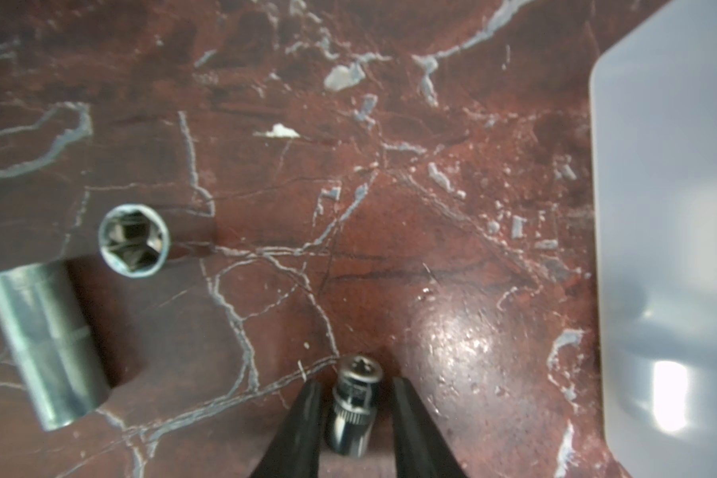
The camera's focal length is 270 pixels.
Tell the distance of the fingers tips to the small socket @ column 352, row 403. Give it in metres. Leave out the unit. 0.005
